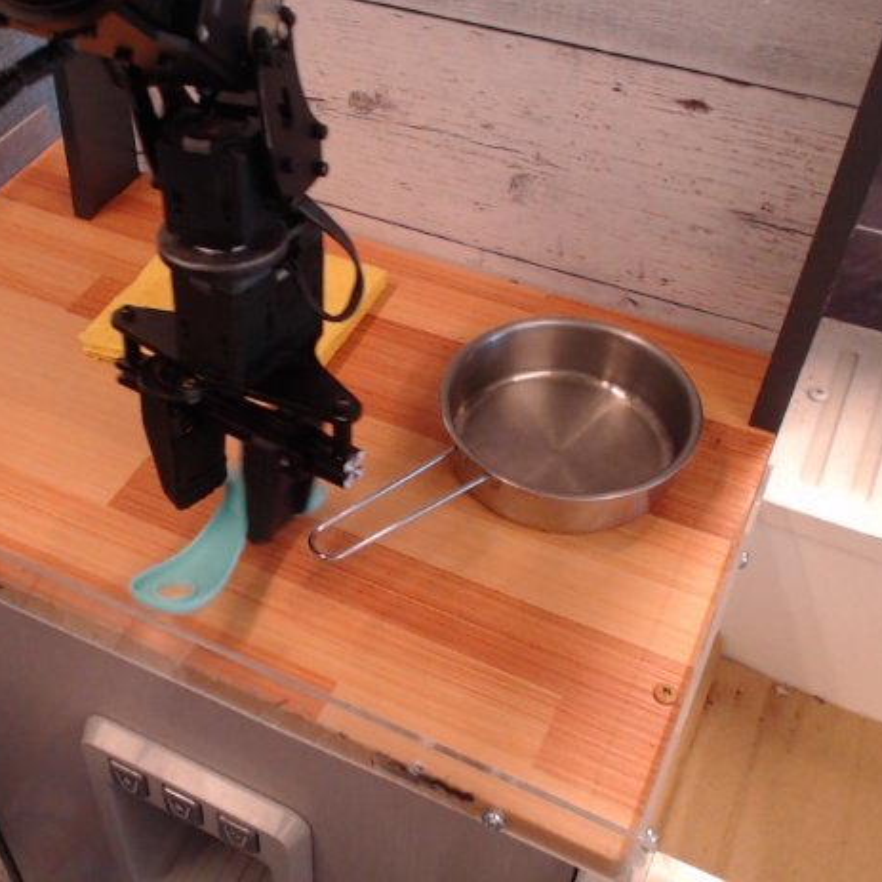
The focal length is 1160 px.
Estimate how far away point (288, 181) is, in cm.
33.9
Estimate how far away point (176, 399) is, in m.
0.395
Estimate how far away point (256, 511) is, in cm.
39.2
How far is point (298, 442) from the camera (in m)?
0.373
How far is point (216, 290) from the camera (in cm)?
35.2
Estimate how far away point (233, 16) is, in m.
0.293
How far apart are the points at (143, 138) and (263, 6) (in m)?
0.055
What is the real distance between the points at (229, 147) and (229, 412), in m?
0.098
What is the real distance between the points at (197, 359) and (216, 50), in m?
0.112
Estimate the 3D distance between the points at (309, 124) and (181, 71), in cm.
5.5
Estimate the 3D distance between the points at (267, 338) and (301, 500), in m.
0.066
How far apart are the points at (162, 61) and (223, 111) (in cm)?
5.0
